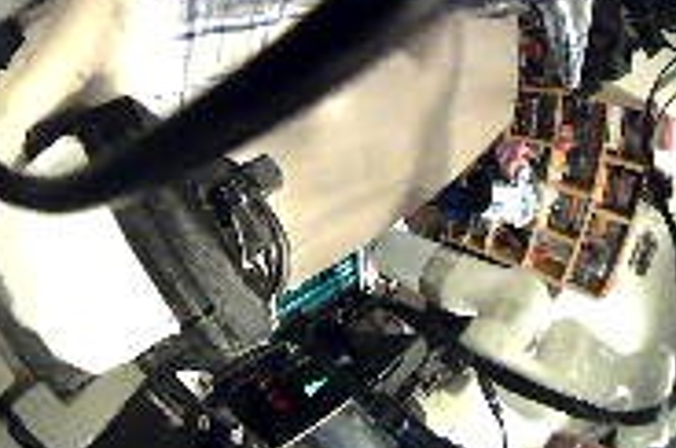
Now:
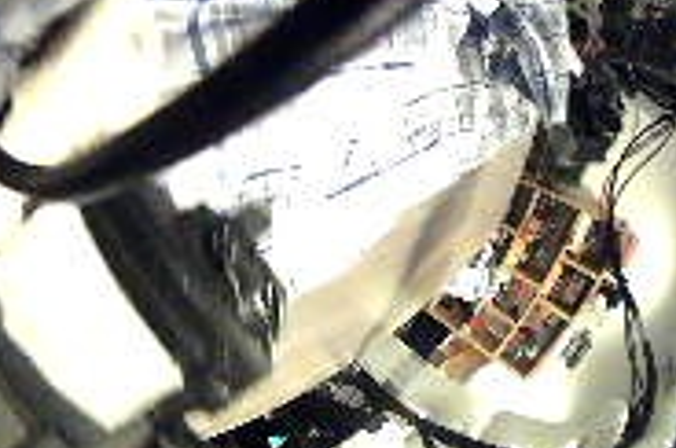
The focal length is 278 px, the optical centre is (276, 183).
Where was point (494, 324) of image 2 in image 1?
[555, 249]
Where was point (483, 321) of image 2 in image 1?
[544, 250]
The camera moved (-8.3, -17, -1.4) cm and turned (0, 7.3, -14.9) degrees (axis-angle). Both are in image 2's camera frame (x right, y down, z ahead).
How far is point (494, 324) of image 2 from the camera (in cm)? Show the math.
Match in image 1: (555, 249)
Lens distortion: too large to triangulate
Depth ≈ 196.1 cm
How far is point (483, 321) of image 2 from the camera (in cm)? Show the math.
Match in image 1: (544, 250)
Lens distortion: too large to triangulate
Depth ≈ 202.6 cm
